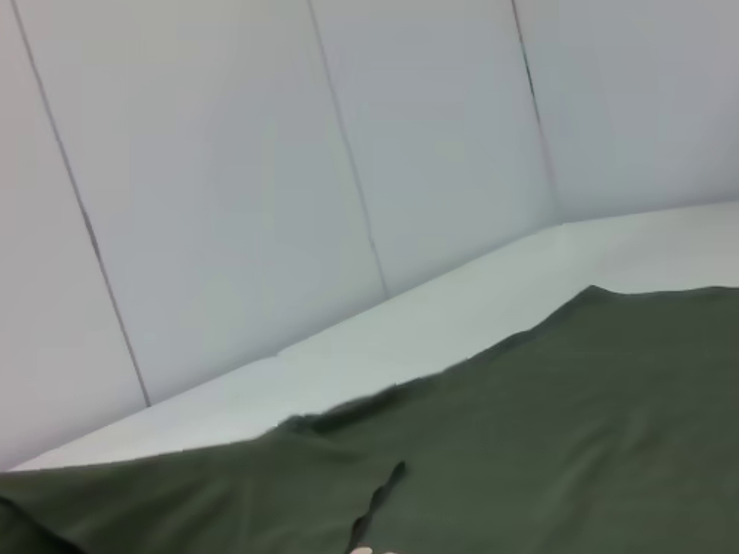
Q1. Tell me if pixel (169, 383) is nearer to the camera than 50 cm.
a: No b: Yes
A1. a

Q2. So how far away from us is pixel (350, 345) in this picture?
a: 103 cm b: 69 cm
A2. a

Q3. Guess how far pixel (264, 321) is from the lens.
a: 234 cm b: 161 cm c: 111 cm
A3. c

